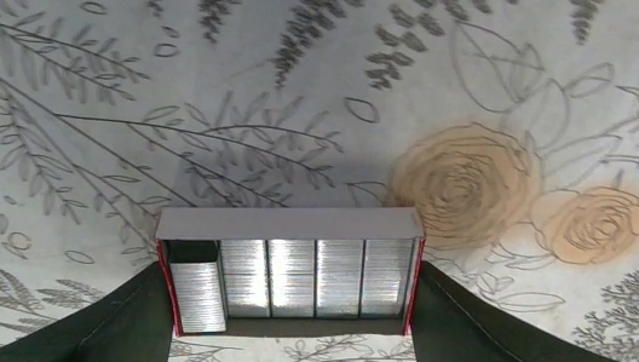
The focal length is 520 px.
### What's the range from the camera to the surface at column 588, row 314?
about 163 mm

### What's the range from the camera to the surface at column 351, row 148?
about 129 mm

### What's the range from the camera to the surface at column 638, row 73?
about 121 mm

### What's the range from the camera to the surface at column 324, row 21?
about 113 mm

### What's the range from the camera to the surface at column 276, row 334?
about 147 mm

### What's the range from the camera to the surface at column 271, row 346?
about 168 mm

